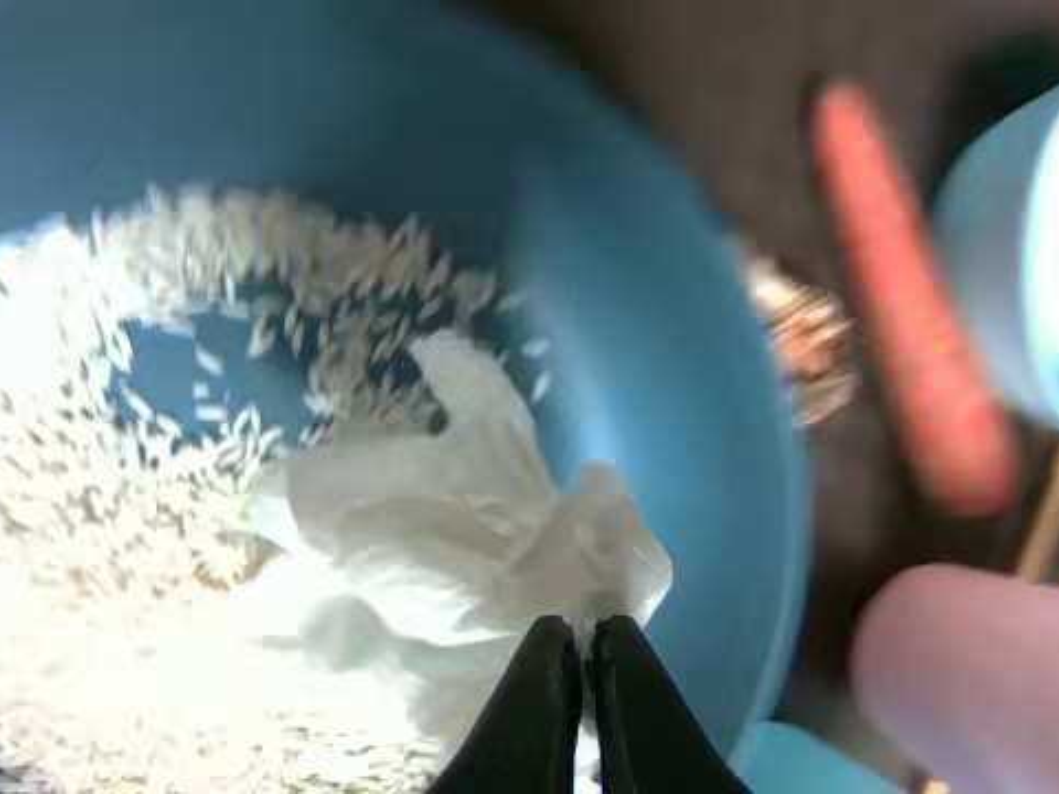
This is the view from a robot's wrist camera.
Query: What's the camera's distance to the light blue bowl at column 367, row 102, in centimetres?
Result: Around 14.4 cm.
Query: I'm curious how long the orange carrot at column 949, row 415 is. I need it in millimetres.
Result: Looks like 134 mm.
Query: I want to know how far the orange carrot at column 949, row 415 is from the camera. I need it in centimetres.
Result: Depth: 20.6 cm.
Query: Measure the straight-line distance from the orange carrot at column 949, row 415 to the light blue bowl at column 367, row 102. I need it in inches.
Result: It comes to 6.8 in.
